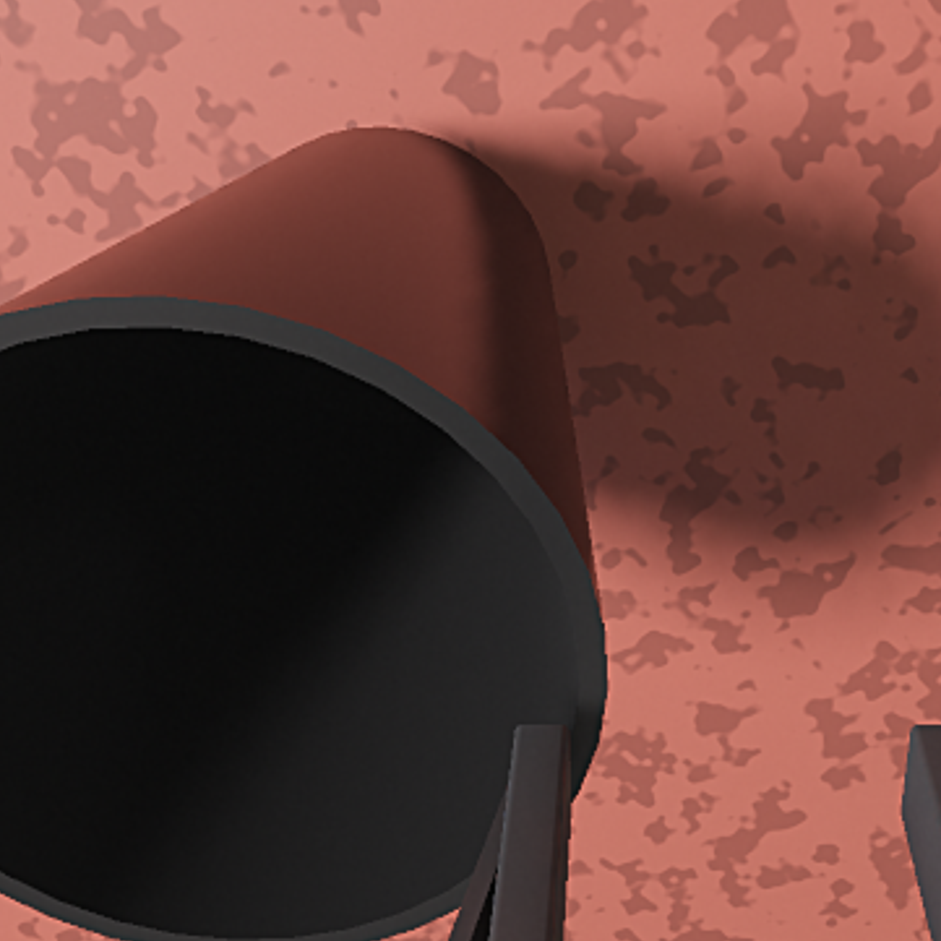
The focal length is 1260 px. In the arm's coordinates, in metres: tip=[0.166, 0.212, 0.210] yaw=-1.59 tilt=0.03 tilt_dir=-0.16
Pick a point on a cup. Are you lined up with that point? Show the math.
Cup: at (220, 561)
Going straight down, the gripper lands at: (692, 335)
Offset right in the picture ≈ -0.074 m
Offset up in the picture ≈ -0.015 m
Picture right, in the arm's axes = (cos(yaw), sin(yaw)) = (cos(-1.59), sin(-1.59)) = (-0.019, -1.000)
Picture up, in the arm's axes = (-sin(yaw), cos(yaw)) = (1.000, -0.019)
Move = offset right × picture right + offset up × picture up = -0.074 × (-0.019, -1.000) + (-0.015) × (1.000, -0.019) = (-0.014, 0.074) m
New position = tip + move = (0.166, 0.212) + (-0.014, 0.074) = (0.152, 0.286) m
Length of the move = √((-0.014)² + 0.074²) = 0.075 m
Lined up (within 0.02 m)? 0.075 ≥ 0.02, so no
